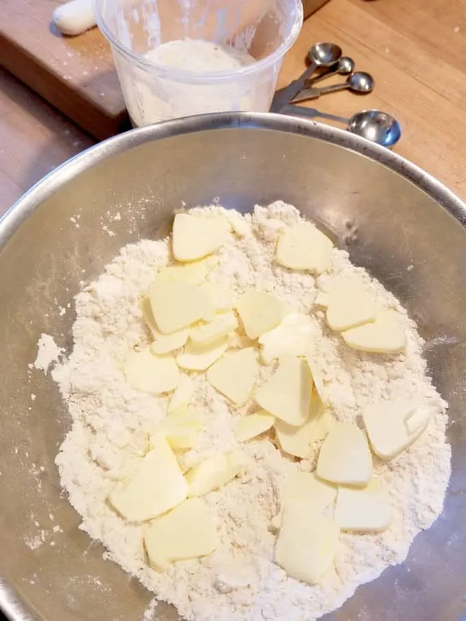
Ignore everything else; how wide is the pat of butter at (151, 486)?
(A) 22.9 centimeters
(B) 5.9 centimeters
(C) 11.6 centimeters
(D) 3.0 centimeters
(D) 3.0 centimeters
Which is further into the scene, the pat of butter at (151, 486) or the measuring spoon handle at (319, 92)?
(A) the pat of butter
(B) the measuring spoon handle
(B) the measuring spoon handle
